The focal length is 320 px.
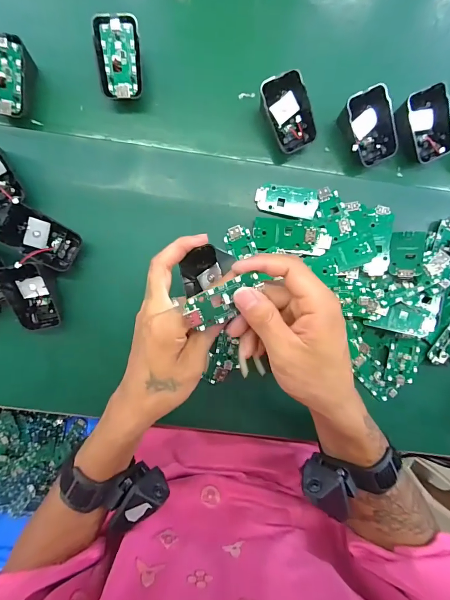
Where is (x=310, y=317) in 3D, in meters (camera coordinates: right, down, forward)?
(0.061, 0.012, 0.229)

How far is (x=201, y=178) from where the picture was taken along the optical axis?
34.2 cm

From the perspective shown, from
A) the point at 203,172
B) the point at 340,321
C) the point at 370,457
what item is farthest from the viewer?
the point at 203,172

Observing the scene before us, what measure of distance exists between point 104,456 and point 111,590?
0.094 meters

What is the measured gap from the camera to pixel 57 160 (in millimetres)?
341

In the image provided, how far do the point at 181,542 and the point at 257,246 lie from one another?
304 millimetres

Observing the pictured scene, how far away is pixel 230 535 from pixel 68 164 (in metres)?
0.417

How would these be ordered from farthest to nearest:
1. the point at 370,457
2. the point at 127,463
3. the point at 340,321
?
the point at 127,463, the point at 370,457, the point at 340,321

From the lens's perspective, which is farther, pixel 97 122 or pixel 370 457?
pixel 97 122

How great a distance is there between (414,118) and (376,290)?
195mm

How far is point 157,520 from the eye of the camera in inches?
13.44

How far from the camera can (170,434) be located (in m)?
0.440

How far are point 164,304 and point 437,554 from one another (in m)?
0.327

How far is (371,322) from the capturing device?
0.343m

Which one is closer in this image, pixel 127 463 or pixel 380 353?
pixel 127 463

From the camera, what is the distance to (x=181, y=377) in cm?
25.3

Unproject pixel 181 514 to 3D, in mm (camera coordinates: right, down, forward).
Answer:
(-47, 235, 355)

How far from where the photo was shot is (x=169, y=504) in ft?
1.187

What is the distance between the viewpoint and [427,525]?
0.990 ft

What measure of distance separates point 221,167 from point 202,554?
37.6 centimetres

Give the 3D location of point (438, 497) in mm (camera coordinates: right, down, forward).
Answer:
(600, 555, 911)

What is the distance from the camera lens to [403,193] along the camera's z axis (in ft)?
1.189

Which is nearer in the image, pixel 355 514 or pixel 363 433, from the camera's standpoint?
pixel 363 433
